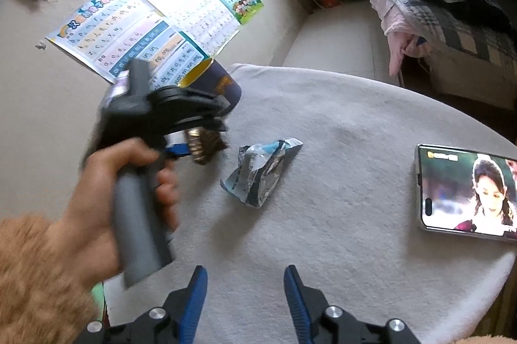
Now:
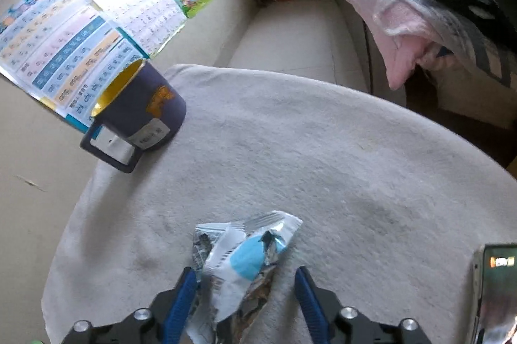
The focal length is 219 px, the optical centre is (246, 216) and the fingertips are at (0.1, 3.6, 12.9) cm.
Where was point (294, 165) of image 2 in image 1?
[303, 116]
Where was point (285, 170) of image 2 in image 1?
[298, 119]
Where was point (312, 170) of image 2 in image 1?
[313, 118]
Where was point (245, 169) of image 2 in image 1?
[275, 121]
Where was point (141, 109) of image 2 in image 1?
[212, 89]
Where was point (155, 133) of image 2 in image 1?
[219, 105]
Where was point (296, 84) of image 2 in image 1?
[314, 75]
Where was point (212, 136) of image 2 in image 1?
[258, 107]
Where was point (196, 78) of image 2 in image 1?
[249, 73]
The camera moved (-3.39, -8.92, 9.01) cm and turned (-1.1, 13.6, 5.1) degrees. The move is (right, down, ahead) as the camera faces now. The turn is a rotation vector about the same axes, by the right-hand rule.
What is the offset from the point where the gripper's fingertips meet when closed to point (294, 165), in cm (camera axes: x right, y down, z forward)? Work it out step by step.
Same point in image 1: (303, 116)
Lens distortion: too large to triangulate
Estimated depth ≈ 14.9 cm
Right of the camera = (x − centre x) × depth / focal length = (294 − 246) × 14.9 / 219 = 3.3 cm
Down from the camera = (y − centre y) × depth / focal length = (165 − 216) × 14.9 / 219 = -3.5 cm
Offset = (right, down, depth) − fingertips = (3.3, -3.5, 14.9) − (0.1, 3.6, 12.9) = (3.2, -7.1, 2.0) cm
Is that point where the fingertips would close? no
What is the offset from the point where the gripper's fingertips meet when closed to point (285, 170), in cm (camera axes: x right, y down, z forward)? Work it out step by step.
Same point in image 1: (298, 119)
Lens distortion: too large to triangulate
Estimated depth ≈ 15.0 cm
Right of the camera ≈ 2.7 cm
Down from the camera ≈ -3.3 cm
Offset = (right, down, depth) − fingertips = (2.7, -3.3, 15.0) − (0.1, 3.6, 12.9) = (2.6, -6.9, 2.1) cm
Is that point where the fingertips would close? no
